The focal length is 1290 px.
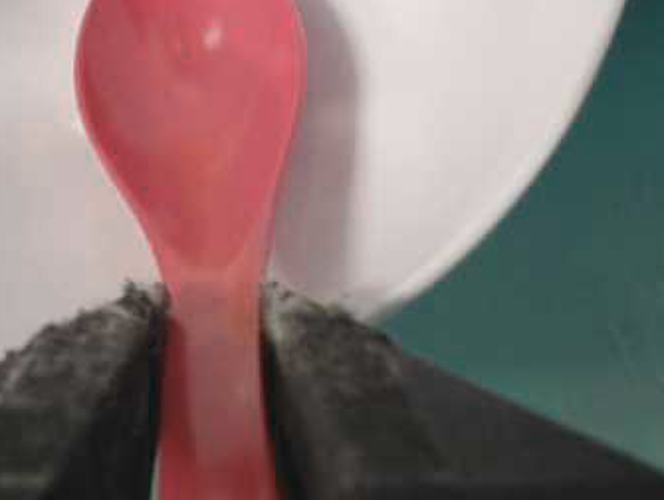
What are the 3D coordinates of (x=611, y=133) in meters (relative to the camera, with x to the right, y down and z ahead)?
(0.050, -0.021, 0.237)

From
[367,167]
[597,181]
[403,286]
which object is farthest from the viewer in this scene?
[597,181]

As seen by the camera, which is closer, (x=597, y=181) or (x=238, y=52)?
(x=238, y=52)

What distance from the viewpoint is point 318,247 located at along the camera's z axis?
0.644ft

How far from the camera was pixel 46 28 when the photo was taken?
22.8cm

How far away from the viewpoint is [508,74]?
18.4 cm

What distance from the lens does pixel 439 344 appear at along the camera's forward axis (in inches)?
9.64

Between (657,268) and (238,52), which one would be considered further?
(657,268)

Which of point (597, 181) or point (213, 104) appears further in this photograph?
point (597, 181)

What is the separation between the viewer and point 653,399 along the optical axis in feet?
0.794

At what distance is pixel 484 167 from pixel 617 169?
66 mm

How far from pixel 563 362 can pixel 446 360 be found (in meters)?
0.021

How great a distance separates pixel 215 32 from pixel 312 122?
0.022 m

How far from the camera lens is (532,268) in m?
0.241

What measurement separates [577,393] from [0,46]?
123 mm

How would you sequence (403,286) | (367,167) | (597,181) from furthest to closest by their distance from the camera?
(597,181) → (367,167) → (403,286)

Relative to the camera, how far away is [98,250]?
210 mm

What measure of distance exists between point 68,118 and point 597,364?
0.350ft

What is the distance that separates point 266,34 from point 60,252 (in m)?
0.049

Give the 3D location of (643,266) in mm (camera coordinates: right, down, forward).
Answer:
(56, 3, 239)

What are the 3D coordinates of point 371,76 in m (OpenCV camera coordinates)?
(0.006, -0.028, 0.212)

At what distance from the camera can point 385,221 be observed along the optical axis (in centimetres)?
19.0

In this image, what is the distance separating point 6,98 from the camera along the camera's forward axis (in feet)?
0.740
